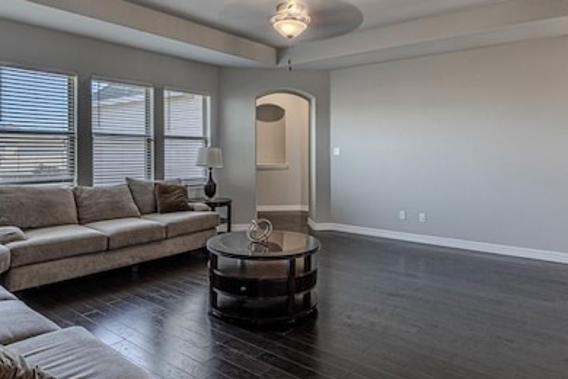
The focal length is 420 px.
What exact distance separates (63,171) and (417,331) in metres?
4.19

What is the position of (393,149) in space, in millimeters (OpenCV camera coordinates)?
(1621, -611, 6149)

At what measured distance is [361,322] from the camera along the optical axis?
10.7 feet

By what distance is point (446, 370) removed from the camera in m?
2.58

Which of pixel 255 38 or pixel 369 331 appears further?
pixel 255 38

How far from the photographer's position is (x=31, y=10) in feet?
12.9

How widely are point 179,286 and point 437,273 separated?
2.66 metres

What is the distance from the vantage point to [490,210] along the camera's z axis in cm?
539

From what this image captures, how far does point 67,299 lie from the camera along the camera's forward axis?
371 cm

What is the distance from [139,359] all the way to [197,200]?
3.61 m

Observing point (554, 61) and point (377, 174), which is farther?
point (377, 174)

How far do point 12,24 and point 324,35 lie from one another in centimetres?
363

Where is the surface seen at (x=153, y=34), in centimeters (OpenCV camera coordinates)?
(-151, -181, 474)

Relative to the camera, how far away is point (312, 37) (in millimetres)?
5570

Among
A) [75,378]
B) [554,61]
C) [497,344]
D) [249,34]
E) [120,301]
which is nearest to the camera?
[75,378]

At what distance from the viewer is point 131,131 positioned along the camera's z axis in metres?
5.57

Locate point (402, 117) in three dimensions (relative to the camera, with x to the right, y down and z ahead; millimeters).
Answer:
(1722, -1065, 6019)

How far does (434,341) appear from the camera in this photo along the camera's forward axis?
2.95 meters

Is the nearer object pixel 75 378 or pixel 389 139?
pixel 75 378

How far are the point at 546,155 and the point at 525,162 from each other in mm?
242

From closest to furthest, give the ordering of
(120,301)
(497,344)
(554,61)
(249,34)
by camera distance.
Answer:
(497,344)
(120,301)
(554,61)
(249,34)

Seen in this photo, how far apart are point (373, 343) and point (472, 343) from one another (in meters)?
0.67

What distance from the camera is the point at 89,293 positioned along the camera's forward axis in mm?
3869
